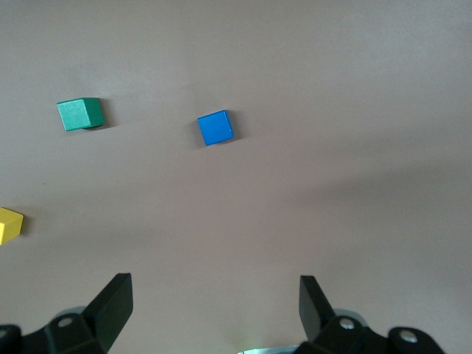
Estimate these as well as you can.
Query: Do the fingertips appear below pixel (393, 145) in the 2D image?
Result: Yes.
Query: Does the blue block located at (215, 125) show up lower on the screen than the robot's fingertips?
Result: No.
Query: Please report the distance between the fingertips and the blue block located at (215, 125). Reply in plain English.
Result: The gap is 36.6 centimetres.
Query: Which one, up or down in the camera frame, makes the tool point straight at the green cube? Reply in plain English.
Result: Move the hand up.
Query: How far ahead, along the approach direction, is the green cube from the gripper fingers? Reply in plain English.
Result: I'd say 34.3 centimetres.
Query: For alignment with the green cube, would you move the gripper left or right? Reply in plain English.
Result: I'd say left.
